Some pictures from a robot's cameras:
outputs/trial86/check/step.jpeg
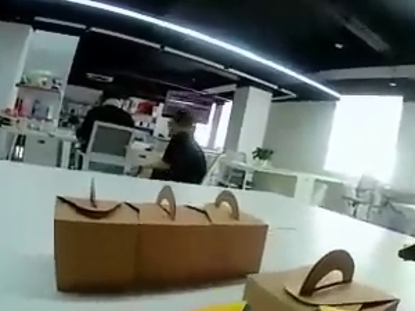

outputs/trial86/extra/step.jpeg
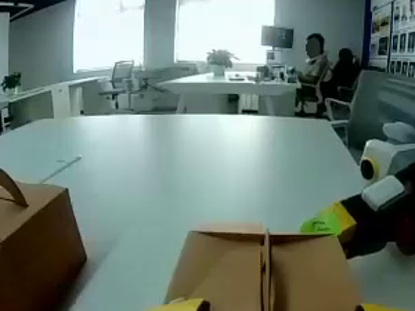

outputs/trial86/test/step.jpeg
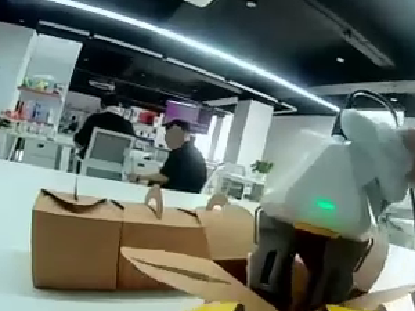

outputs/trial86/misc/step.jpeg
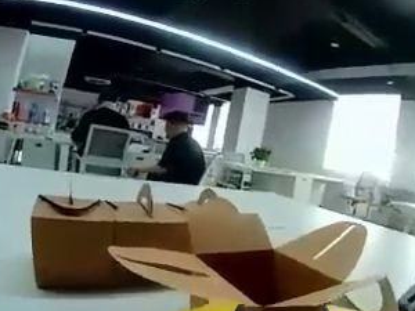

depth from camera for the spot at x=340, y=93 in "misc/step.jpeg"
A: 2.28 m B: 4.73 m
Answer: B
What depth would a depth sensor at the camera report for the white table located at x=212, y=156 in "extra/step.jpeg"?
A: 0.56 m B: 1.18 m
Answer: A
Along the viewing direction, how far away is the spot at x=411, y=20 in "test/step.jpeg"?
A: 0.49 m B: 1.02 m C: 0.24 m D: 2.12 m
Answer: D
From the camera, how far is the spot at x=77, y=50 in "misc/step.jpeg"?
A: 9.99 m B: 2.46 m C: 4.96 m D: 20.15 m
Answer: C
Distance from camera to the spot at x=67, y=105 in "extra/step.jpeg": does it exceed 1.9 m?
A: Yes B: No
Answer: A
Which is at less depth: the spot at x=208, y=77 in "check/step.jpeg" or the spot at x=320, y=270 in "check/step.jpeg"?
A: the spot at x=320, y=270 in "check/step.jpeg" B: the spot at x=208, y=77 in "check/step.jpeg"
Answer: A
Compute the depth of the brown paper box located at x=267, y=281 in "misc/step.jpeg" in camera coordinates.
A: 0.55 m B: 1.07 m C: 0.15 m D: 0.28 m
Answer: D
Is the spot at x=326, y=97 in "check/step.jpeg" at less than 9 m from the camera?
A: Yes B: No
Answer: A
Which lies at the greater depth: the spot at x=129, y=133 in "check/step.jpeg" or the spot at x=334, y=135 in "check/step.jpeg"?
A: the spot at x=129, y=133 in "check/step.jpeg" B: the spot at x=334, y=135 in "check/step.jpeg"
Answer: B
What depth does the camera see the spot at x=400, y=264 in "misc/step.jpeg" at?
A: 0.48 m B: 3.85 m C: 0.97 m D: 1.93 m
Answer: A
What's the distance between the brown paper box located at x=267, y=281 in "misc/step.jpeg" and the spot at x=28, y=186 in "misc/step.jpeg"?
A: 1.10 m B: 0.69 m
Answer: B
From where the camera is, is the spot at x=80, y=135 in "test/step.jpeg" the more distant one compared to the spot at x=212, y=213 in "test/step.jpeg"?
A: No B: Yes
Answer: B
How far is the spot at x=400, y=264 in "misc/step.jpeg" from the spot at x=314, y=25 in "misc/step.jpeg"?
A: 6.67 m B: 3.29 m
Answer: B
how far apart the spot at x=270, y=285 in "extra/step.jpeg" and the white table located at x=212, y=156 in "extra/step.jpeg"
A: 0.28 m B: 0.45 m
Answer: B
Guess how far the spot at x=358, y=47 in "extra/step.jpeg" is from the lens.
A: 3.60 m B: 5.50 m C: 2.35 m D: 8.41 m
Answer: A
